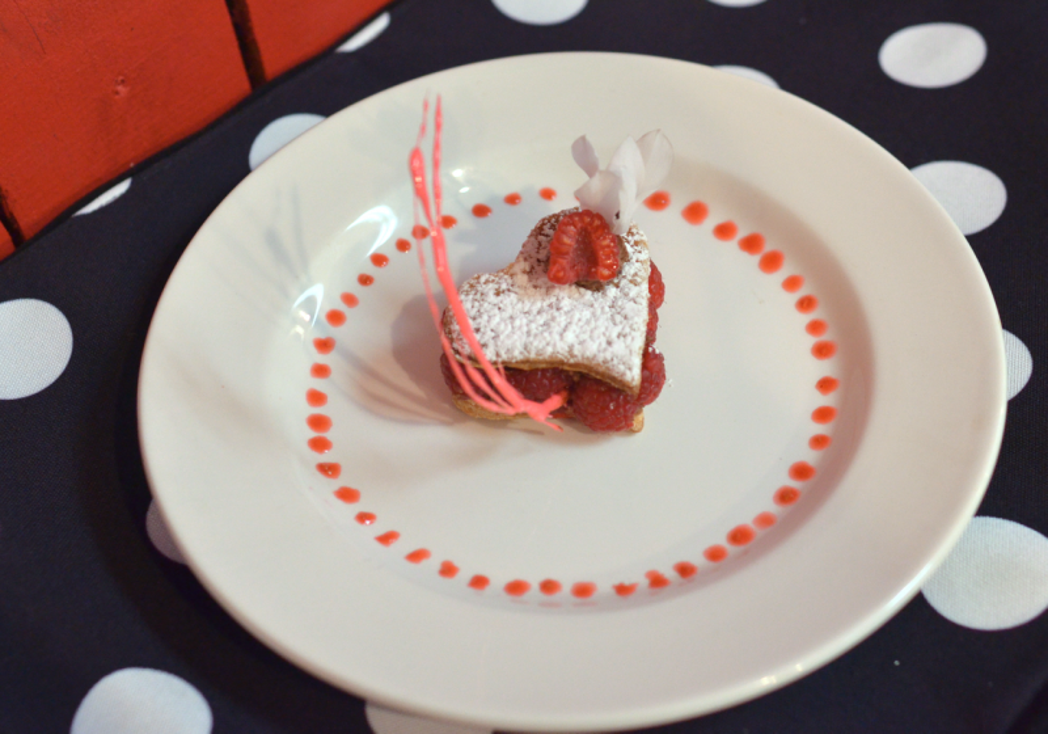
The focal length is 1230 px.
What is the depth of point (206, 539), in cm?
32.5
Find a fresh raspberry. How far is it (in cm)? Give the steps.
Position in the image: (582, 249)
Endpoints: (562, 285), (601, 216)
Apparent size = √((601 − 562)² + (285 − 216)²) = 79 px
Actual size ≈ 2.3 cm
Distance = focal length × actual size / apparent size = 1230 × 2.3 / 79 = 35.8 cm
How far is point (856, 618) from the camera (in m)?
0.308
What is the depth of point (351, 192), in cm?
40.4
